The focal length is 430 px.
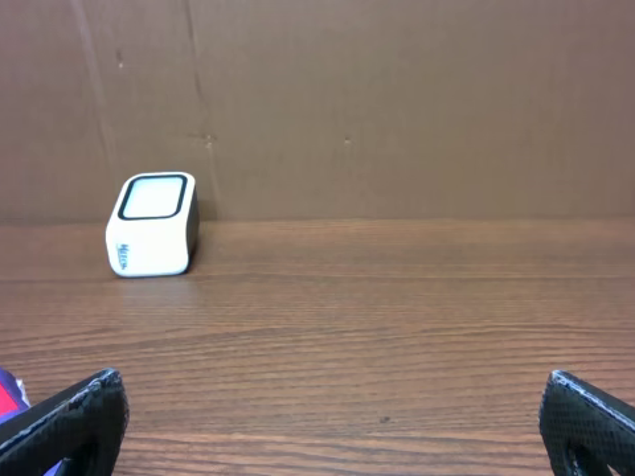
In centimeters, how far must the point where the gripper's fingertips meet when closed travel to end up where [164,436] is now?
26.0

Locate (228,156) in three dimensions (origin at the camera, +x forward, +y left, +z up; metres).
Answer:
(0.614, 0.126, 0.116)

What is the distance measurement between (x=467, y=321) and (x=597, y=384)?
0.378 feet

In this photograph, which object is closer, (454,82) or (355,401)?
(355,401)

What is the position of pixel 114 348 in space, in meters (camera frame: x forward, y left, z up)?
(0.393, 0.184, -0.100)

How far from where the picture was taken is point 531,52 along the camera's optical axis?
53.4 centimetres

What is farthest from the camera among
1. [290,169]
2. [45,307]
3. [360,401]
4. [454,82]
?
[290,169]

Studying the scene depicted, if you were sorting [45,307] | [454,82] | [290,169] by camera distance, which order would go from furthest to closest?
[290,169], [454,82], [45,307]

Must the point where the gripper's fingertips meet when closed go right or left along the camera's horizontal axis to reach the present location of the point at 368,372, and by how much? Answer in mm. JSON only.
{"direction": "right", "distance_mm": 39}

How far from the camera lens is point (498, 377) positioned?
0.341 metres

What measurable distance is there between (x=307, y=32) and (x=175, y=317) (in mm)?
378

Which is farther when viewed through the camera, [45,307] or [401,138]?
[401,138]

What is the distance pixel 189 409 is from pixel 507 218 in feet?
1.659

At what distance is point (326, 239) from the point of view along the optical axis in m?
0.580

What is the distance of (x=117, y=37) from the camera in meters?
0.553

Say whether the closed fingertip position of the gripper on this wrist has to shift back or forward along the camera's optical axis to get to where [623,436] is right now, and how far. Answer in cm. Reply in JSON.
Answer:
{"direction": "back", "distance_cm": 2.7}

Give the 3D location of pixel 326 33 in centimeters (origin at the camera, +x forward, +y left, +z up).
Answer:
(53.8, -1.1, 25.8)

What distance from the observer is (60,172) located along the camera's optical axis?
63.7 cm

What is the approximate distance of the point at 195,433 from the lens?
0.307 meters

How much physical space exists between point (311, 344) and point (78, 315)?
245mm

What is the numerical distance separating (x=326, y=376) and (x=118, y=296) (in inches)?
10.17

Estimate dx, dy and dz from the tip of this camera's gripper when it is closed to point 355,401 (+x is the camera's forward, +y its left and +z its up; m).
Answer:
(0.232, -0.026, -0.090)

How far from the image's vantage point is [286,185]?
0.628 meters

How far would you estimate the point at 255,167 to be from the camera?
61.9 centimetres

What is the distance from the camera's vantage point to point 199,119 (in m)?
0.593

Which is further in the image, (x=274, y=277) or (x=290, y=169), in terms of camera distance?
(x=290, y=169)

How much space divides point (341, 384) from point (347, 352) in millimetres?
38
